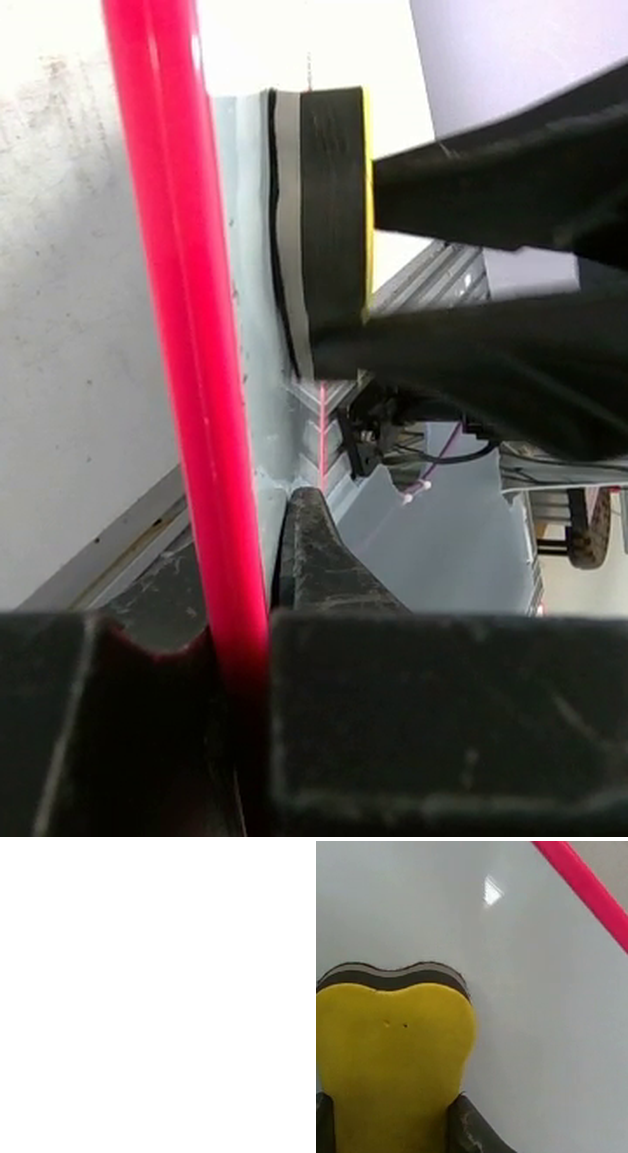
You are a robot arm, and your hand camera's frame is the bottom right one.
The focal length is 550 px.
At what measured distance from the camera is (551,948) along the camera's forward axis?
14.5 centimetres

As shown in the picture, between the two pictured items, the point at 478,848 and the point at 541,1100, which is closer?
the point at 478,848

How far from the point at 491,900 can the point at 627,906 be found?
9.03 inches

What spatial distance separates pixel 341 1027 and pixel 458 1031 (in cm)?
2.7

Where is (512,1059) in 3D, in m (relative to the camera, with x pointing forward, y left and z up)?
(0.155, -0.011, -0.018)

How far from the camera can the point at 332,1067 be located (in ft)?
0.422

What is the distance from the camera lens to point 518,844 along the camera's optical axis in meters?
0.133

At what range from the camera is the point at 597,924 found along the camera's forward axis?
144 millimetres

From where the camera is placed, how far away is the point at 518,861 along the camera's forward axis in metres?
0.135

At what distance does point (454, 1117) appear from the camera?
126 mm

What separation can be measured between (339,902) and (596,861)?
9.87 inches

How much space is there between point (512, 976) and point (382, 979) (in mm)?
36

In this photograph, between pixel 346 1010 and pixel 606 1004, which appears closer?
pixel 346 1010

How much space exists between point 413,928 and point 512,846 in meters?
0.030

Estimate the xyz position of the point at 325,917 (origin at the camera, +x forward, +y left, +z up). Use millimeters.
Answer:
(135, 36, 19)

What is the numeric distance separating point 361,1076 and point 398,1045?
0.48 inches

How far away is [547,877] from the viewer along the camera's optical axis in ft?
0.450

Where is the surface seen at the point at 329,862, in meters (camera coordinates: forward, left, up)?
(0.130, 0.034, 0.031)

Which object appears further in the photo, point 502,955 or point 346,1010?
point 502,955

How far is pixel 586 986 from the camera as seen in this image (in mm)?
150

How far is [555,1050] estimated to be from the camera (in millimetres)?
156
